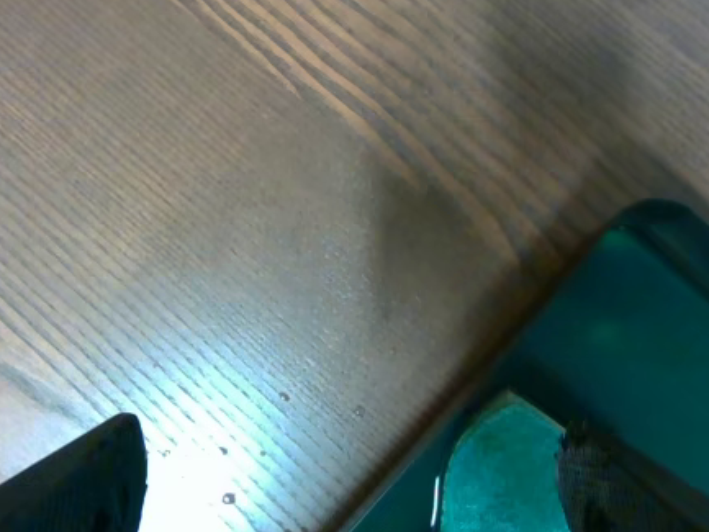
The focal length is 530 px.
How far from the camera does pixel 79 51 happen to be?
10.21 inches

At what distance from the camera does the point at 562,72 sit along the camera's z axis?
26.6 cm

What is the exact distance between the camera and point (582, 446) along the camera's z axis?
88 millimetres

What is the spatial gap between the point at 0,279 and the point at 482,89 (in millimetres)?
251

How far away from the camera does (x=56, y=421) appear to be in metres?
0.247

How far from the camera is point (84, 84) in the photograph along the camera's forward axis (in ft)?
0.847

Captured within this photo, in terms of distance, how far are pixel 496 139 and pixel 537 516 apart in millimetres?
172

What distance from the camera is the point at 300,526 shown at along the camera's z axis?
24.6cm

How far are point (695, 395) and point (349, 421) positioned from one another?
0.542 feet

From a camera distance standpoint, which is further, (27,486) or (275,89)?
(275,89)

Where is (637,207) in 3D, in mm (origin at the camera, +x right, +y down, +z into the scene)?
(139, -29, 260)

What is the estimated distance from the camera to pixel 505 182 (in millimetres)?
261

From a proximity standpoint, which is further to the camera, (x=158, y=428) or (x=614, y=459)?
(x=158, y=428)

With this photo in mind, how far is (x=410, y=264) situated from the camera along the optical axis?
0.256m

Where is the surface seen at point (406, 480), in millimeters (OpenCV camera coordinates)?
(24, 97, 242)

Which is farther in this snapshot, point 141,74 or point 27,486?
point 141,74

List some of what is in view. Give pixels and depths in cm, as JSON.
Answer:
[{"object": "sponge", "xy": [505, 486], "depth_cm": 22.4}]

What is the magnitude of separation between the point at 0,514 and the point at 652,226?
0.894 ft
